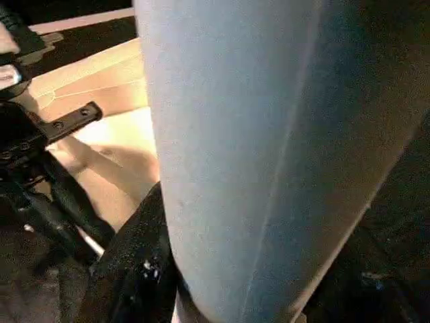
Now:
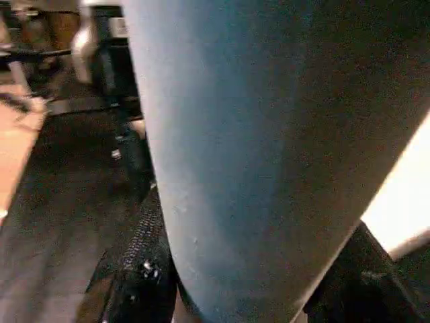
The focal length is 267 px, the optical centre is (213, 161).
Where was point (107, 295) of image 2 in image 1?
on the gripper
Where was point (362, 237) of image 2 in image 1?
on the gripper
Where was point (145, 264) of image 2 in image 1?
on the gripper
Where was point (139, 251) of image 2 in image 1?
on the gripper
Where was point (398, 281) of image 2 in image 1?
on the gripper
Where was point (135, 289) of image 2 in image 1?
on the gripper
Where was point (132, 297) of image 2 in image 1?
on the gripper
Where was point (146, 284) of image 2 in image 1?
on the gripper
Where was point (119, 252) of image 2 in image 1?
on the gripper
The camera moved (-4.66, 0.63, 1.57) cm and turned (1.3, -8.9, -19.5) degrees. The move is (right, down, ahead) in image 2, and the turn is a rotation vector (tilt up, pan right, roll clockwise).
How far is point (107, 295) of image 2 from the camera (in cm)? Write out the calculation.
In image 1: it moves with the camera, so can't triangulate
Depth ≈ 5.8 cm
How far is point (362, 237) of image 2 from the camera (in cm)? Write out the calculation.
In image 1: it moves with the camera, so can't triangulate
Depth ≈ 7.4 cm
